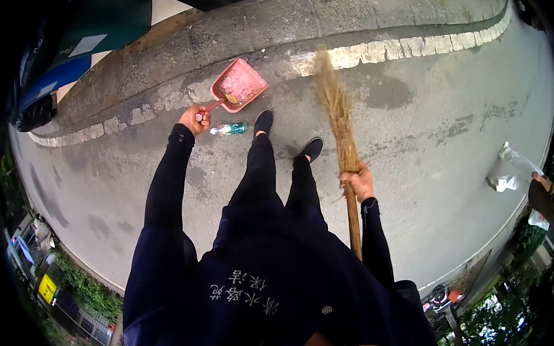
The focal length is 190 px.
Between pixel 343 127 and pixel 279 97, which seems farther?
pixel 279 97

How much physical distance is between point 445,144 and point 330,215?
1249 millimetres

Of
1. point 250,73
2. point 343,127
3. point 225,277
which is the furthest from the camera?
point 250,73

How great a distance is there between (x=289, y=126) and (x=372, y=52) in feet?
2.49

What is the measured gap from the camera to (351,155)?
1.946 ft

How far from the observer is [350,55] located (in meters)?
0.96

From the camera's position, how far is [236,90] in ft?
3.54

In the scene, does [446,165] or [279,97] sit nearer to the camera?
[279,97]

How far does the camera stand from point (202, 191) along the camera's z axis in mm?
1466

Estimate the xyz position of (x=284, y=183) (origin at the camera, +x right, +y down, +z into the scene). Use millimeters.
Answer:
(53, 76, 1360)

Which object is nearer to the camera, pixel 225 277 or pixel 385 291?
pixel 225 277

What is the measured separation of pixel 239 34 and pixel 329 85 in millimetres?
614

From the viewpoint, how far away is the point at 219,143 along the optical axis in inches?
49.98

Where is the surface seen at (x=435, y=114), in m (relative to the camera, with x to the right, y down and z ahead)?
(1.242, -0.481, 1.086)

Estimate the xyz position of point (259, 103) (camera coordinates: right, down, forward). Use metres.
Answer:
(-0.115, -0.431, 1.135)

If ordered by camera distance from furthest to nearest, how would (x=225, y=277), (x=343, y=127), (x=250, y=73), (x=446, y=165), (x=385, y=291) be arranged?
1. (x=446, y=165)
2. (x=250, y=73)
3. (x=343, y=127)
4. (x=385, y=291)
5. (x=225, y=277)

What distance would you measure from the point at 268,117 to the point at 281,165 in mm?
343

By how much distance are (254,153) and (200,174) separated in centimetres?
68.9

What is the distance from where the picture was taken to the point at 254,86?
1.07m

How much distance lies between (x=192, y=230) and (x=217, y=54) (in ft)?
5.25

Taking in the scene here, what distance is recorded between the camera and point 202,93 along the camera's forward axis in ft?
3.65

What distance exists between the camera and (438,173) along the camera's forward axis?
1356mm

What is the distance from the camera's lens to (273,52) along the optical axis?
996 mm
